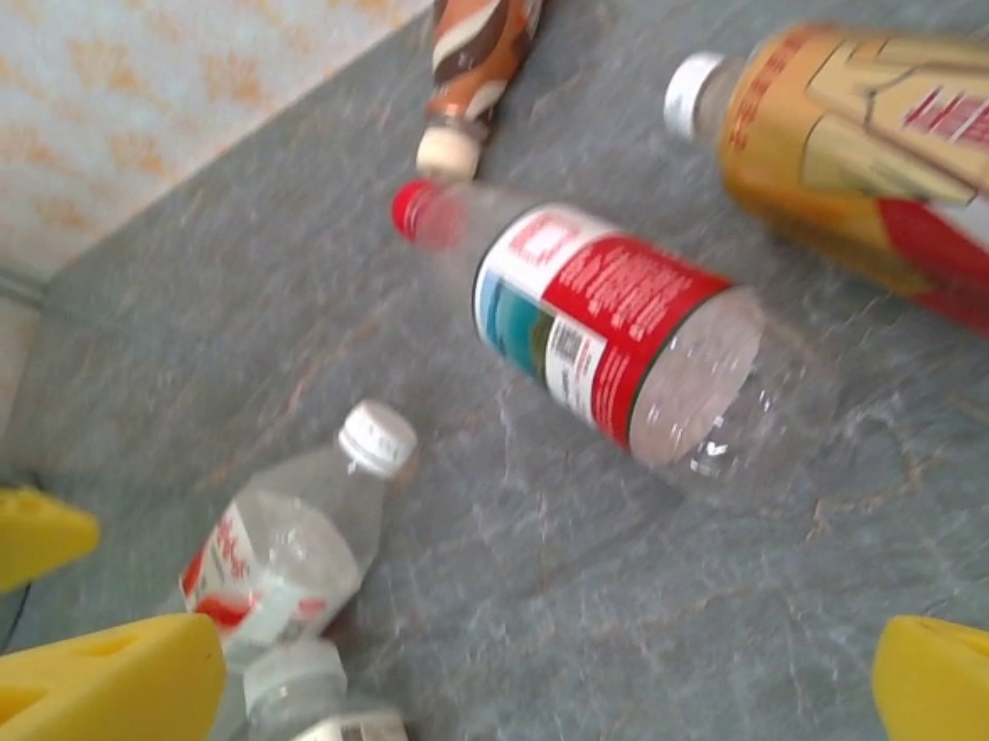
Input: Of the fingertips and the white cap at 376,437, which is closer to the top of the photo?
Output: The white cap at 376,437.
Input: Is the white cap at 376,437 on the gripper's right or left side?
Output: Left.
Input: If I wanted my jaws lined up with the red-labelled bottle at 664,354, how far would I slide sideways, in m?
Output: 0.035 metres to the right.
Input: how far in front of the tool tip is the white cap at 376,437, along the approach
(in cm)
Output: 17.5 centimetres.
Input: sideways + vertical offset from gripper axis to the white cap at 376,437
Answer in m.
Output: 0.072 metres to the left; 0.064 metres down.
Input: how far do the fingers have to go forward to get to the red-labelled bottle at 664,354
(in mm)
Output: 115 millimetres.
